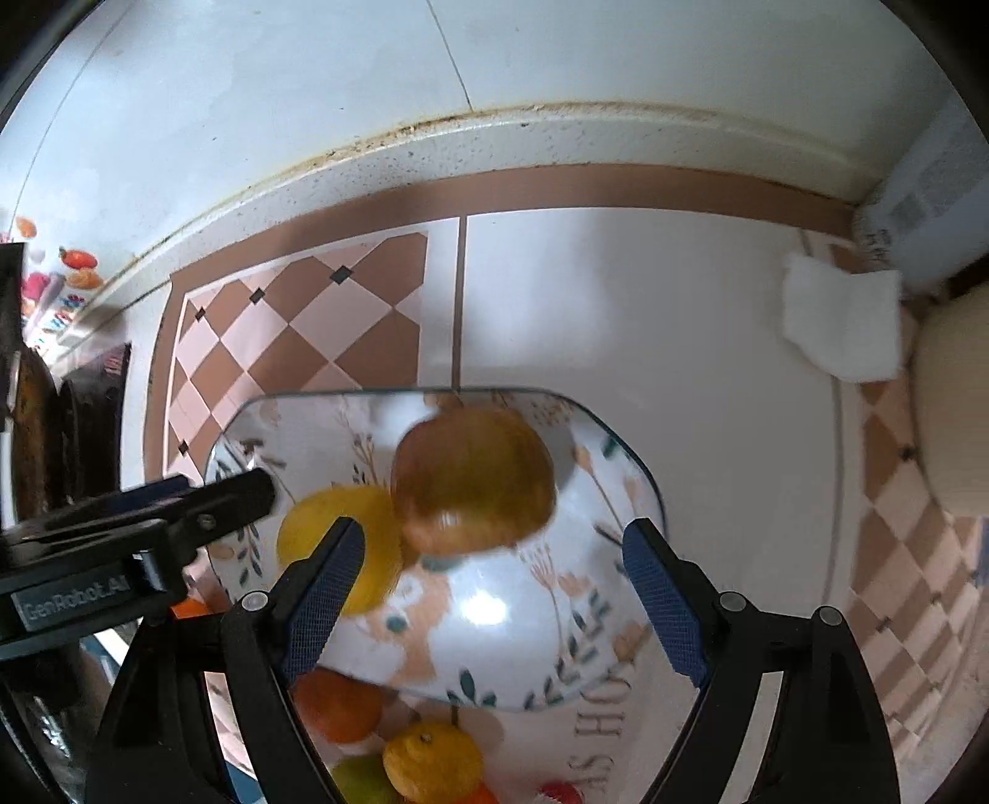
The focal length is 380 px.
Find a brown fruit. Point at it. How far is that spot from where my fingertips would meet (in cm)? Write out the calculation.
Where the fingertips would meet: pixel (494, 525), depth ≈ 12.9 cm
Brown fruit: pixel (471, 473), depth ≈ 12.7 cm
Forward = object depth - fingertip depth = 12.7 - 12.9 = -0.2 cm
Right of the fingertips ≈ -0.8 cm
Down from the fingertips ≈ -1.9 cm
Straight-line distance = √(forward² + right² + down²) = √((-0.2)² + (-0.8)² + (-1.9)²) = 2.1 cm
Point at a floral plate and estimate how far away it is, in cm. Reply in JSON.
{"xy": [523, 626], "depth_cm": 17.3}
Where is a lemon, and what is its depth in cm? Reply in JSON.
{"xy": [369, 506], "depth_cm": 14.9}
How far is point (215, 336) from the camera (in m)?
0.253
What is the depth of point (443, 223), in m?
0.215
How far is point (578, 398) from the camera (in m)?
0.188
